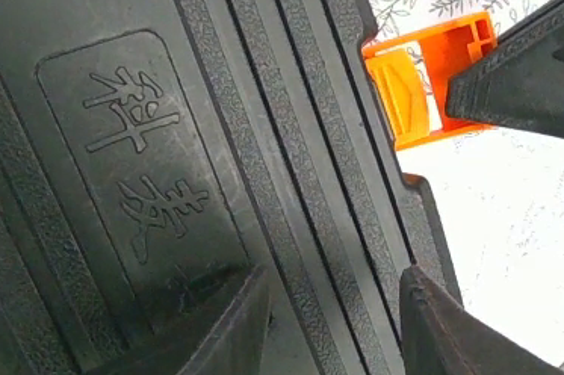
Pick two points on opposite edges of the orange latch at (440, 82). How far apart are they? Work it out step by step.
Real size ~ 3.6 cm
Edges: (424, 30), (456, 135)
Size in pixels = sqrt((456 - 424)**2 + (135 - 30)**2) = 110 px
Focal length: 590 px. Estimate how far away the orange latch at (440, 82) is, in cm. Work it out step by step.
Depth = focal length * real size / size in pixels = 590 * 3.6 / 110 = 19.3 cm
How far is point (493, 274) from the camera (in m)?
0.263
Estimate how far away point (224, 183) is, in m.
0.140
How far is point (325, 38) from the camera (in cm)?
15.0
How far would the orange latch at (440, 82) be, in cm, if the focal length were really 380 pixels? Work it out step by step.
Depth = focal length * real size / size in pixels = 380 * 3.6 / 110 = 12.4 cm
